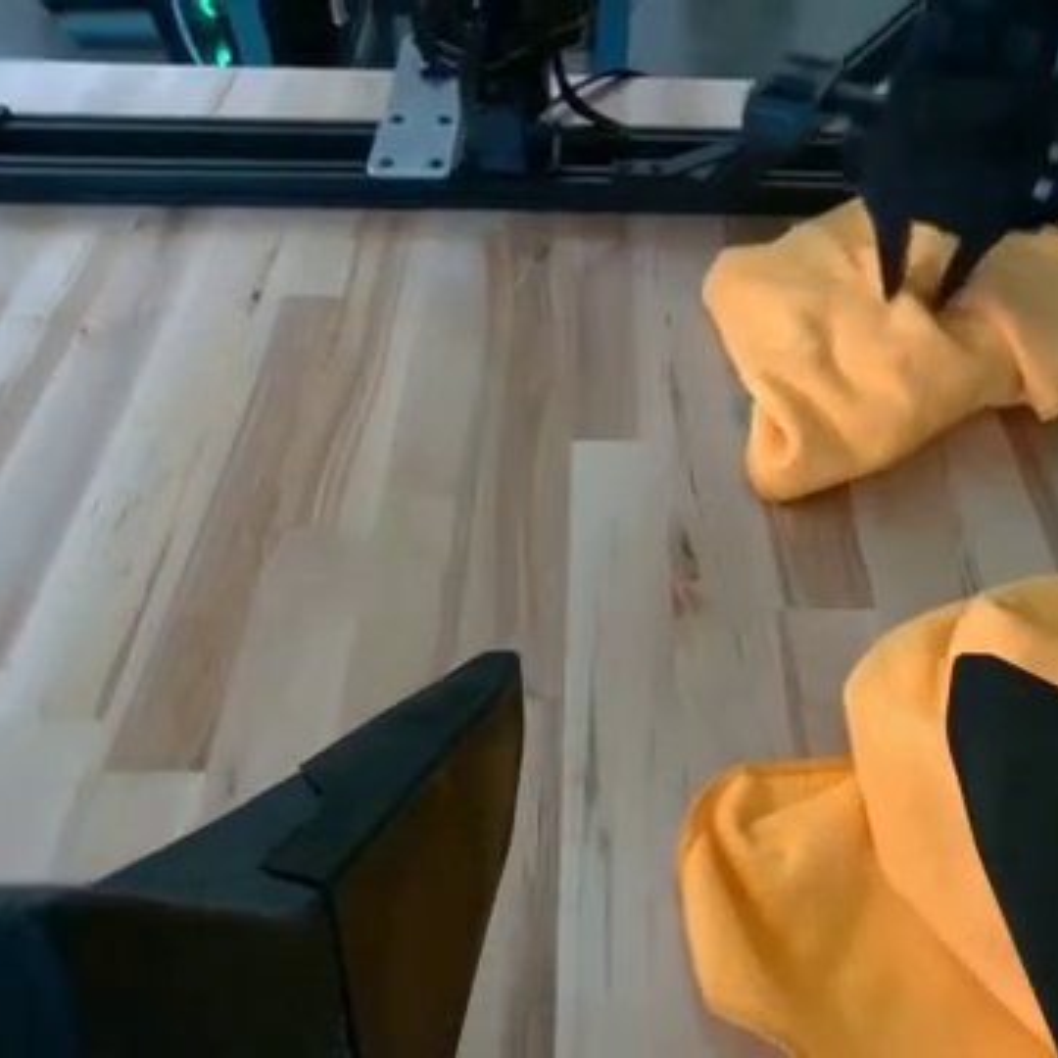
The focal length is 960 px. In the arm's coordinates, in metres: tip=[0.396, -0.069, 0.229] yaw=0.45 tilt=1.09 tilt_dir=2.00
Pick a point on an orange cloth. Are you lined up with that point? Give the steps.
Orange cloth: pixel (868, 368)
Spot straight below the gripper: below the image
Gap right in the image ≈ 0.092 m
Gap up in the image ≈ 0.303 m
Image right, in the arm's axes = (cos(yaw), sin(yaw)) = (cos(0.45), sin(0.45)) = (0.900, 0.435)
Image up, in the arm's axes = (-sin(yaw), cos(yaw)) = (-0.435, 0.900)
Move = gap right × image right + gap up × image up = 0.092 × (0.900, 0.435) + 0.303 × (-0.435, 0.900) = (-0.049, 0.313) m
New position = tip + move = (0.396, -0.069) + (-0.049, 0.313) = (0.347, 0.244) m
Length of the move = √((-0.049)² + 0.313²) = 0.317 m
Lined up (within 0.02 m)? 0.317 ≥ 0.02, so no
